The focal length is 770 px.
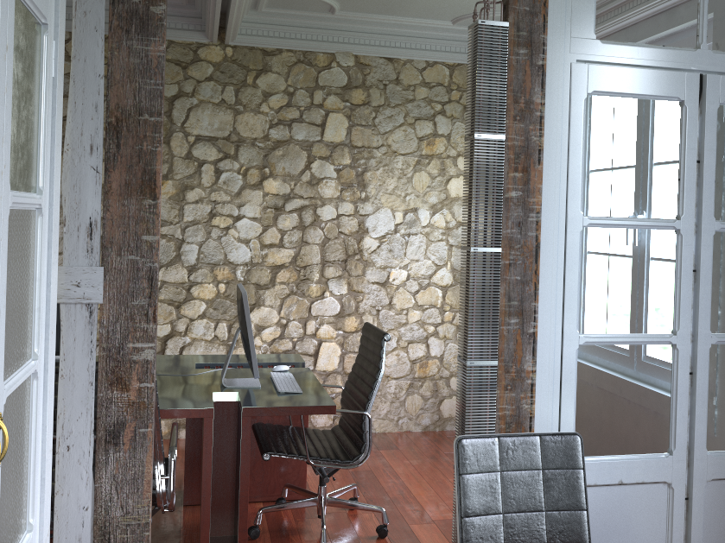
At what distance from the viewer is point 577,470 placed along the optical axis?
2445mm

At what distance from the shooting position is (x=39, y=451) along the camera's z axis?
2111 mm

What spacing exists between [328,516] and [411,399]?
1.77 m

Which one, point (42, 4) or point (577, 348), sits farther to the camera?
point (577, 348)

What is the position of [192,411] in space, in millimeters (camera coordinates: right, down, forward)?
(-737, 604, 3370)

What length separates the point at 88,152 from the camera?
248 centimetres

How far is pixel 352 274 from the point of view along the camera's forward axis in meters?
5.62

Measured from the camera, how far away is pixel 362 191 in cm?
559

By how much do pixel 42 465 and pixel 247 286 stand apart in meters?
3.35

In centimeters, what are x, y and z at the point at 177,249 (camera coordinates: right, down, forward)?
(-129, -15, 535)

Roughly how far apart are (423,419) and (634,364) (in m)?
3.10

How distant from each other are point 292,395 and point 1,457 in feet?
6.74

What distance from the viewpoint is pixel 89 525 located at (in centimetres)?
257

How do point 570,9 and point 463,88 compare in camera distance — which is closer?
point 570,9

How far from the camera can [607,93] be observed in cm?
275

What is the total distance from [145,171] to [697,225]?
2.03m

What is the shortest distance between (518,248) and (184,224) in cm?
321

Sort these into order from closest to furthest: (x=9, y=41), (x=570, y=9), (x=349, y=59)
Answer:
1. (x=9, y=41)
2. (x=570, y=9)
3. (x=349, y=59)

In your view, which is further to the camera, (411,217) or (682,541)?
(411,217)

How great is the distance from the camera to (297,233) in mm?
5520

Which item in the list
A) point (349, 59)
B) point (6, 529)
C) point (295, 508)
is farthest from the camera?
point (349, 59)

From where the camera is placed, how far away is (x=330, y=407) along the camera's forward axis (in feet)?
11.5

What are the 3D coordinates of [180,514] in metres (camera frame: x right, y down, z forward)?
(-0.95, 1.27, 4.11)
